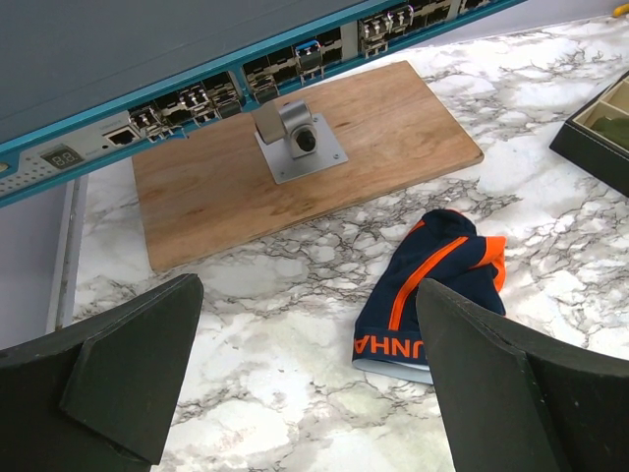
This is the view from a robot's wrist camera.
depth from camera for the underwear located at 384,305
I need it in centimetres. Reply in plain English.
Measured from the camera, the underwear located at 384,305 is 38.1 centimetres away.

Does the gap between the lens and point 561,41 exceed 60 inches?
no

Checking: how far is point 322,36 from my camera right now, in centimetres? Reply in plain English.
From where the picture was taken, point 322,36 is about 21.2 centimetres away.

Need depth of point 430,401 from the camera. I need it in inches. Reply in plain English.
Point 430,401 sits 14.4 inches from the camera.

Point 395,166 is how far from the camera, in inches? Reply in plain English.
Point 395,166 appears at a camera distance of 19.8 inches.

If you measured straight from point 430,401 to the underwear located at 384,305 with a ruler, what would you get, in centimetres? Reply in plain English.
A string stretched from point 430,401 to the underwear located at 384,305 would measure 10.0 centimetres.

